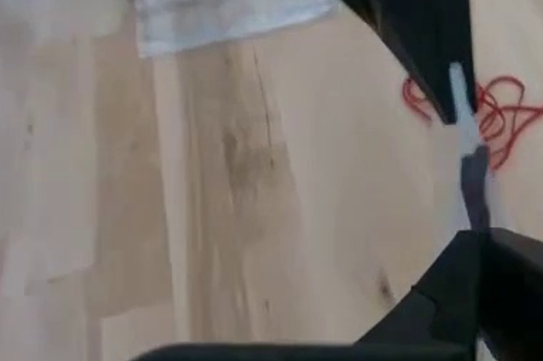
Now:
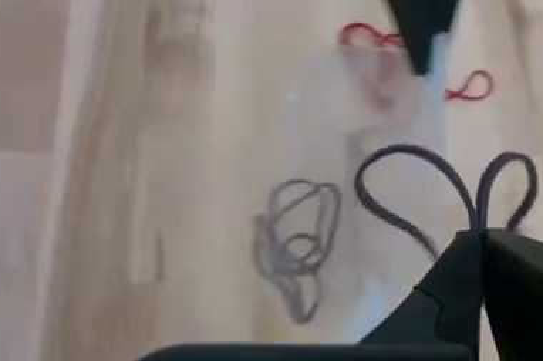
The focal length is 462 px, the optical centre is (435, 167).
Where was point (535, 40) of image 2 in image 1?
out of view
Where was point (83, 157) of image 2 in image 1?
[198, 294]
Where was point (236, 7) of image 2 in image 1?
[297, 103]
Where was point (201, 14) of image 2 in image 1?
[267, 122]
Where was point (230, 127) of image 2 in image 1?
[321, 222]
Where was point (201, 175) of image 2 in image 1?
[305, 280]
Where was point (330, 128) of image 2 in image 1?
[418, 191]
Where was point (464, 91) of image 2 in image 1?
out of view
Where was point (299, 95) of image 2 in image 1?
[378, 168]
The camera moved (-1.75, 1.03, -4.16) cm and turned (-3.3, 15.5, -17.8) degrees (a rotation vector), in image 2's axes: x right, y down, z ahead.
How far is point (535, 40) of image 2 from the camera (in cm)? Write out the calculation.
In image 1: out of view, so can't triangulate
Depth by eye ≈ 45.3 cm
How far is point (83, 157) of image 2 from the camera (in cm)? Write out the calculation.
In image 1: (198, 294)
Lens distortion: small
With the camera's turn undone = (198, 294) rotated by (3.3, -15.5, 17.8) degrees = (-17, 174)
Parallax in x = -17 - 83 = -100 px
Pixels from centre = -17 - 435 = -452 px
Depth = (focal length · move right - pixels from centre · move ahead) / parallax = (462 · (-1.75) - (-452) · (-4.16)) / (-100) = (-808.5 - 1880.32) / (-100) = -2688.82 / (-100) = 26.9 cm
